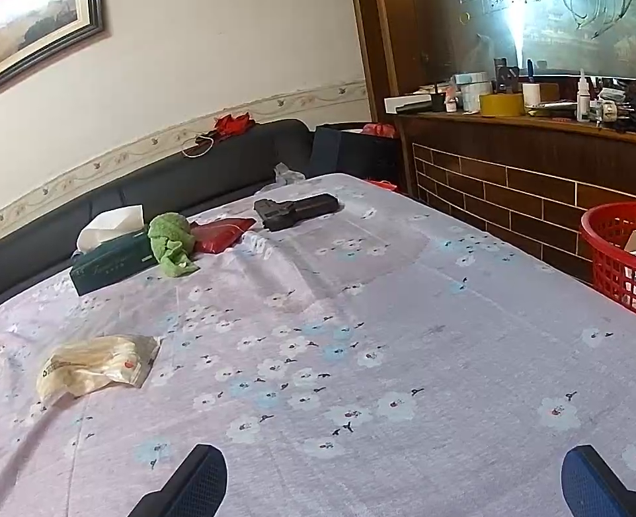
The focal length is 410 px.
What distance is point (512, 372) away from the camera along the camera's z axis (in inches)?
8.64

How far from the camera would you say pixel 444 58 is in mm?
1272

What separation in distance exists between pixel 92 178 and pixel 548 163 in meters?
1.809

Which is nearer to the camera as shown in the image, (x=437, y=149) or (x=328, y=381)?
(x=328, y=381)

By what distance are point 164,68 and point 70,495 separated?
185.2 cm

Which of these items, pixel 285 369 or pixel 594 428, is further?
pixel 285 369

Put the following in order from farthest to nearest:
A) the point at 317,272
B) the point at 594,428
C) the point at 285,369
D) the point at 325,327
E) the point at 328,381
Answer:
the point at 317,272 → the point at 325,327 → the point at 285,369 → the point at 328,381 → the point at 594,428

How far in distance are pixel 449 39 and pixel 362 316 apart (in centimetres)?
125.1

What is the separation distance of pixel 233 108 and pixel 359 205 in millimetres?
1409

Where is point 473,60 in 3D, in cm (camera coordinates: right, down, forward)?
(44.7, -64.7, 111.4)

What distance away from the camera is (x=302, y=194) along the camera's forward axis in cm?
76.8

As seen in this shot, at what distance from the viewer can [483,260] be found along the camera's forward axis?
0.357m

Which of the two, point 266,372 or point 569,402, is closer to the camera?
point 569,402

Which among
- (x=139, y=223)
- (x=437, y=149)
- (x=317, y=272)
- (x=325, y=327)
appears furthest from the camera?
(x=437, y=149)

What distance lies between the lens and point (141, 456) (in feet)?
0.748

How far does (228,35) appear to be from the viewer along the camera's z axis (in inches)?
65.47

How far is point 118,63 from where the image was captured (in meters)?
1.566

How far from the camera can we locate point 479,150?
932 mm

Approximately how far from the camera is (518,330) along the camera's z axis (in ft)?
0.833

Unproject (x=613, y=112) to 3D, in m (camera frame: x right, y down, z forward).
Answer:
(0.468, -0.274, 0.519)

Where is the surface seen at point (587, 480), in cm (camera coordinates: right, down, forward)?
(6.1, 5.0, 6.7)

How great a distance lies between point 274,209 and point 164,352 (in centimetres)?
33.8

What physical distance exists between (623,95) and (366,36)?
1179mm
